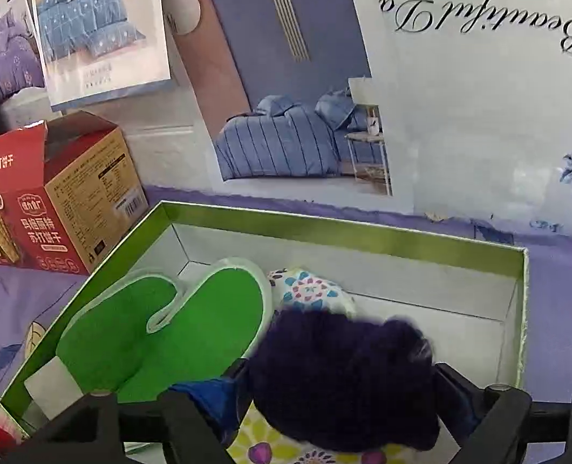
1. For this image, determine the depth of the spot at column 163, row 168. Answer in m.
0.427 m
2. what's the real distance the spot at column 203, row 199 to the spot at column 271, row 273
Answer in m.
0.162 m
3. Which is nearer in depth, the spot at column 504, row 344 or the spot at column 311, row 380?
the spot at column 311, row 380
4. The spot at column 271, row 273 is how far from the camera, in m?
0.288 m
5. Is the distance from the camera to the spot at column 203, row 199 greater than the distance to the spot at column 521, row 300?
yes
